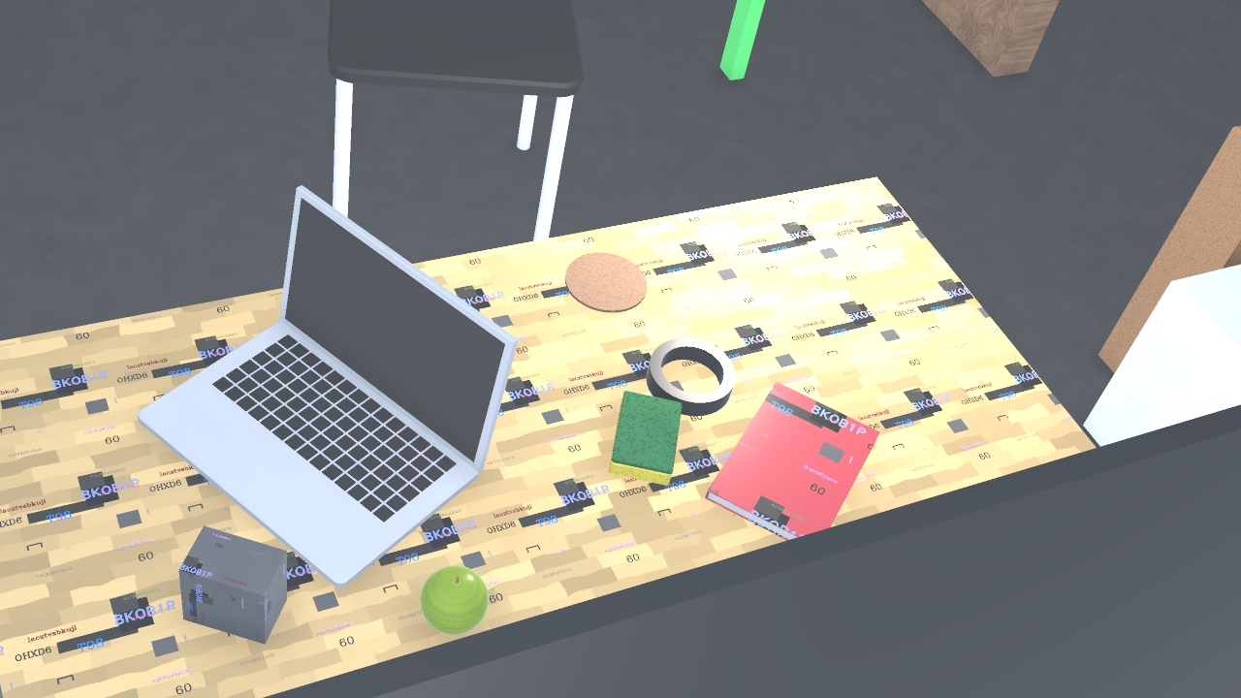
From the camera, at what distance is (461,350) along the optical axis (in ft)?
4.936

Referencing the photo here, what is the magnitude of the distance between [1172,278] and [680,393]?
4.656 ft

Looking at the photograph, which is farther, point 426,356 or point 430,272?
point 430,272

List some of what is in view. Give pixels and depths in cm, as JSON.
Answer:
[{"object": "box", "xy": [234, 585], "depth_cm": 134.0}]

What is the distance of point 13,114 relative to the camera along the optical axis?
113.69 inches

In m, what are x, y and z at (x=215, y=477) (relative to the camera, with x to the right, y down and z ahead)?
(-0.423, 0.134, 1.509)

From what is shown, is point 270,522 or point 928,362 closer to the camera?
point 270,522

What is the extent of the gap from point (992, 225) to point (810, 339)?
149.3cm

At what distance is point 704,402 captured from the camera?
1.680m

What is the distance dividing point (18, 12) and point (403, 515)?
6.969ft

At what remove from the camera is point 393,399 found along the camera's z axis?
1.608m

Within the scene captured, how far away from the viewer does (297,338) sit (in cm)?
165.9

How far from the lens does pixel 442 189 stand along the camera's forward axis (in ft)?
9.673

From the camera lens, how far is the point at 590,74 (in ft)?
10.843

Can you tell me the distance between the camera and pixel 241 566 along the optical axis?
1.355m

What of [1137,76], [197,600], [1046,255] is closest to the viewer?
[197,600]

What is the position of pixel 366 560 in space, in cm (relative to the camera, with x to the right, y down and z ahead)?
(-25.8, 21.6, 146.9)

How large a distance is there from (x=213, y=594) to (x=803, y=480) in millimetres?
657
